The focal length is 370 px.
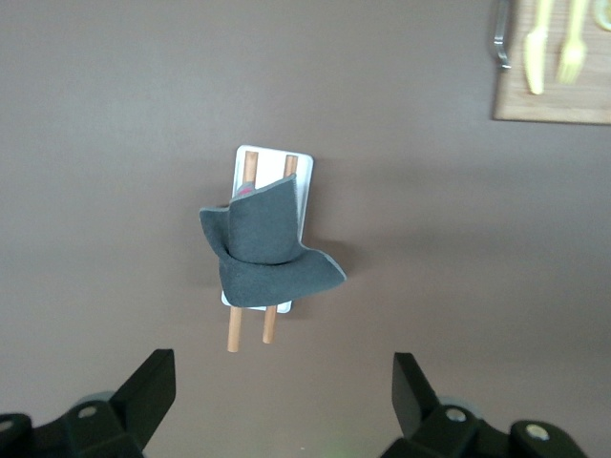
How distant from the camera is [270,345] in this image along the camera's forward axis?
0.59 metres

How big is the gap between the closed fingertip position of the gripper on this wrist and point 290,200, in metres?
0.28

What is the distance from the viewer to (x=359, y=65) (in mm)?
496

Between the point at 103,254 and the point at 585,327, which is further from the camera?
the point at 585,327

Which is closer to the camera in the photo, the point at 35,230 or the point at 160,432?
the point at 35,230

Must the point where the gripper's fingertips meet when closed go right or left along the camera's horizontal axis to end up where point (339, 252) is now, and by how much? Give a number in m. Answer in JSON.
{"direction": "right", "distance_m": 0.057}

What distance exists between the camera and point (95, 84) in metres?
0.50

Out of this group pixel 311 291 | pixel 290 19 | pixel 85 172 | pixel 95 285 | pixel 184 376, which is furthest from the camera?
pixel 184 376

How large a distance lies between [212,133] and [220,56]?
100mm

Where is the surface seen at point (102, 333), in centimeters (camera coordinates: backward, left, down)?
(-58.2, 32.6, 15.9)

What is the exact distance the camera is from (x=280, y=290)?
1.414 ft

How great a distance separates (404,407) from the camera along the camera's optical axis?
0.440 feet

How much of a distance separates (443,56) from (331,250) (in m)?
0.31

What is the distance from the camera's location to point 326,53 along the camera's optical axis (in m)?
0.49

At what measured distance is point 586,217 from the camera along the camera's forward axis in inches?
21.59

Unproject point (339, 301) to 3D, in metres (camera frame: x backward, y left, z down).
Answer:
(-0.575, -0.048, 0.105)

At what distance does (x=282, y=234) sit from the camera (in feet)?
1.41

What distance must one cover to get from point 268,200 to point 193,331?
0.966 feet

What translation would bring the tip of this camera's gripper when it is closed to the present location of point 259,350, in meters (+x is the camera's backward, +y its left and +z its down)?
(-0.429, 0.069, 0.127)

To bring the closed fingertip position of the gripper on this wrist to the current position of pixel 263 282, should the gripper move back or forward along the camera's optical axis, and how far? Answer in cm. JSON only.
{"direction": "forward", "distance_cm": 25.6}

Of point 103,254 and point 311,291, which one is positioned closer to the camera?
point 311,291

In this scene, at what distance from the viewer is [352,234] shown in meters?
0.55

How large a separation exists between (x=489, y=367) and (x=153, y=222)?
1.904 feet

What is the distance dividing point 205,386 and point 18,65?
53.7cm

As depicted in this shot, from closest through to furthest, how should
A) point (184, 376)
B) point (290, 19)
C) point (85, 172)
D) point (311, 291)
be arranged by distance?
point (311, 291)
point (290, 19)
point (85, 172)
point (184, 376)

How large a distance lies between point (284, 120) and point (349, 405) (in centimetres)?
46.8

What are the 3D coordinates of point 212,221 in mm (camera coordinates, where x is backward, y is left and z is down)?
(-430, 112, -13)
